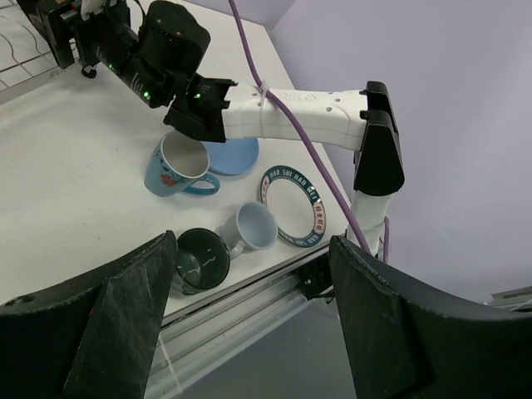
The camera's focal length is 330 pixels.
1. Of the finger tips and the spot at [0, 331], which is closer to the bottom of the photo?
the spot at [0, 331]
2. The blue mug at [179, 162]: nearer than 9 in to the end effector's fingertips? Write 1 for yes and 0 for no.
0
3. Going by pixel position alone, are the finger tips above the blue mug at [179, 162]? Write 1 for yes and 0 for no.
0
